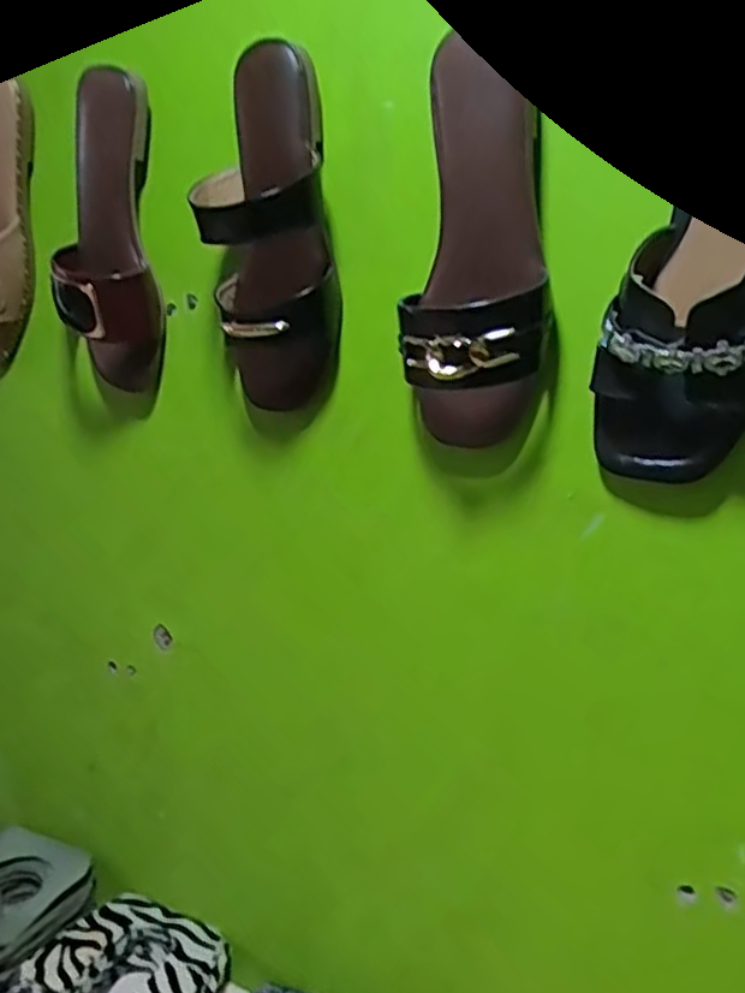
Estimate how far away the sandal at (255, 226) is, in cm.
52.6
